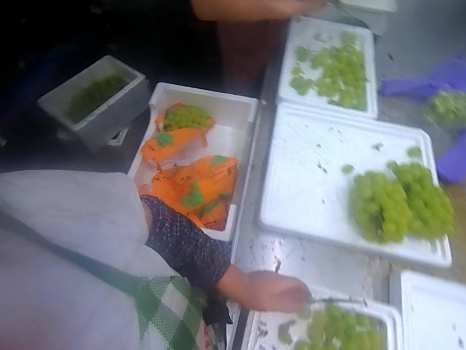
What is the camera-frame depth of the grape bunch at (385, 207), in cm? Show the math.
Opposite edges: (381, 172), (381, 243)
Real span across the line of sight ≈ 16.4 cm
Span in pixels = 243 − 172 = 71 px
Focal length ≈ 260 px
Distance = focal length × real span ÷ span in pixels = 260 × 16.4 ÷ 71 = 60.1 cm
